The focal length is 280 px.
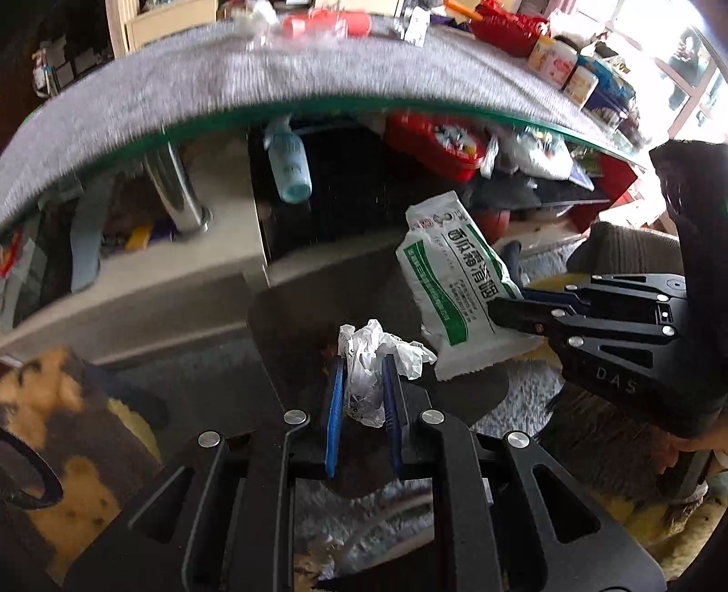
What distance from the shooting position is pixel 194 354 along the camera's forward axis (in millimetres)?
403

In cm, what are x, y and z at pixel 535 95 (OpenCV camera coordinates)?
(21.1, -24.4, 23.2)

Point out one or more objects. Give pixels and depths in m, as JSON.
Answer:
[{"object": "bench", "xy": [318, 82], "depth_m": 0.134}, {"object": "dark bin", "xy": [291, 328], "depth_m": 0.229}, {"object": "crumpled white wrapper", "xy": [371, 364], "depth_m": 0.115}]

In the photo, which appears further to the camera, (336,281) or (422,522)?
(422,522)

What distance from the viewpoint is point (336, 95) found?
13.2 cm

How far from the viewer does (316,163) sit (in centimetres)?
34.6

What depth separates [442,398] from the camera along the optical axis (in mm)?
227

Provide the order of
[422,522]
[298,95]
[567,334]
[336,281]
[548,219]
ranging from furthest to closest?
1. [548,219]
2. [422,522]
3. [336,281]
4. [298,95]
5. [567,334]

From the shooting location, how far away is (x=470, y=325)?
6.45 inches

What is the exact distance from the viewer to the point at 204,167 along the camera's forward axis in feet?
1.00

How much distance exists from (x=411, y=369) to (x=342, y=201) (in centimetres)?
25.4

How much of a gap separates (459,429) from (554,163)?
0.51m

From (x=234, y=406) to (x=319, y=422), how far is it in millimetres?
393

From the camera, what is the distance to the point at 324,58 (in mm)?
159

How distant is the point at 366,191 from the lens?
33.5 centimetres

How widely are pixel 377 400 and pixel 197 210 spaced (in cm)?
25.9

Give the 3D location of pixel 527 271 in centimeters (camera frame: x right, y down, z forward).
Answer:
(40.8, -5.4, 62.2)
